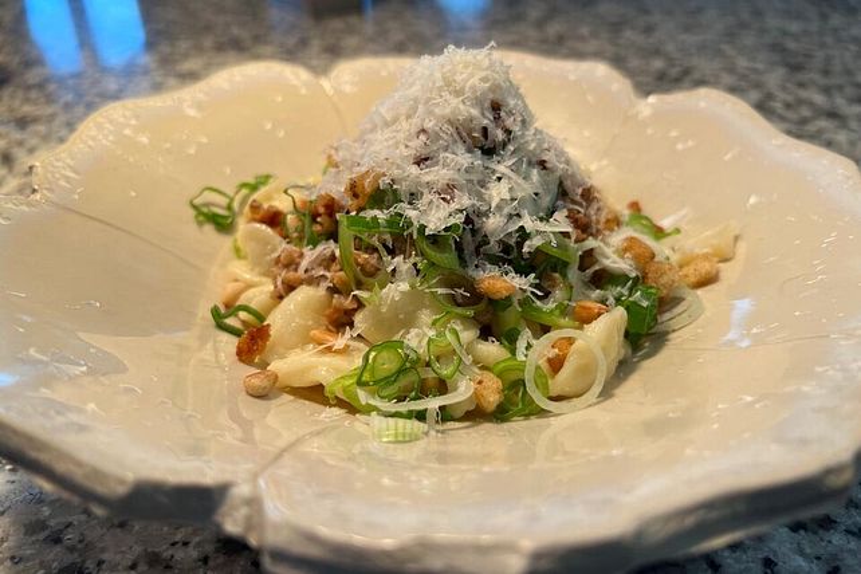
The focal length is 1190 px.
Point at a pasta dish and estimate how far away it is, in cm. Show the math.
Position in the image: (448, 260)
Edges: (227, 264), (730, 256)
Apparent size = √((730 − 227)² + (264 − 256)²) = 503 px
True size ≈ 12.9 cm
Depth = focal length × true size / apparent size = 1190 × 12.9 / 503 = 30.5 cm
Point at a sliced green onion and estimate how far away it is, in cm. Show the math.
Position in the image: (224, 203)
Edges: (195, 219), (271, 179)
Apparent size = √((271 − 195)² + (219 − 179)²) = 86 px
True size ≈ 2.6 cm
Depth = focal length × true size / apparent size = 1190 × 2.6 / 86 = 36.0 cm
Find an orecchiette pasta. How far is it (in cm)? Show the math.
Position in the image: (586, 358)
Edges: (557, 396), (625, 314)
Apparent size = √((625 − 557)² + (396 − 314)²) = 107 px
True size ≈ 2.6 cm
Depth = focal length × true size / apparent size = 1190 × 2.6 / 107 = 28.9 cm
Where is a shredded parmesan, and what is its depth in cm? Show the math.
Position in the image: (463, 154)
Edges: (372, 111), (597, 203)
Apparent size = √((597 − 372)² + (203 − 111)²) = 243 px
True size ≈ 6.3 cm
Depth = focal length × true size / apparent size = 1190 × 6.3 / 243 = 30.9 cm
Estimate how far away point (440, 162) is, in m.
0.301
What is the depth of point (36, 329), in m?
0.275
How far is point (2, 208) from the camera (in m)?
0.303
